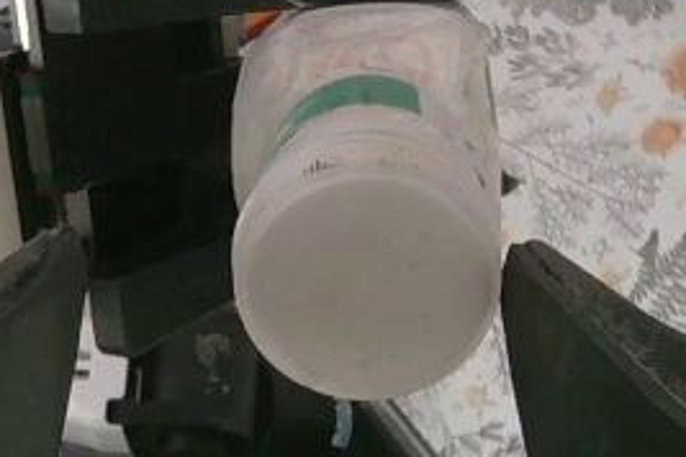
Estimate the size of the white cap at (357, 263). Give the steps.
True size ≈ 3.8 cm
Opposite edges: (235, 252), (499, 277)
Apparent size = √((499 − 235)² + (277 − 252)²) = 265 px
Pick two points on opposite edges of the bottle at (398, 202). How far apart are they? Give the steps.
True size ≈ 3.9 cm
Opposite edges: (240, 202), (499, 202)
Apparent size = 499 − 240 = 259 px
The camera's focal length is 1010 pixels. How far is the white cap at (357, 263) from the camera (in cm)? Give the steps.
Distance from the camera = focal length × true size / apparent size = 1010 × 3.8 / 265 = 14.5 cm
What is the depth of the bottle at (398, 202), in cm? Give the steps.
Distance from the camera = focal length × true size / apparent size = 1010 × 3.9 / 259 = 15.2 cm
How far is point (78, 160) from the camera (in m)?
0.250
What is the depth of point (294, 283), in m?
0.146
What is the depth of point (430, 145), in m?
0.151
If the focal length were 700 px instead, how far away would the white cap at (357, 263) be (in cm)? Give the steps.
Distance from the camera = focal length × true size / apparent size = 700 × 3.8 / 265 = 10.0 cm
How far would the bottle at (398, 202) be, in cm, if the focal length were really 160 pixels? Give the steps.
Distance from the camera = focal length × true size / apparent size = 160 × 3.9 / 259 = 2.4 cm
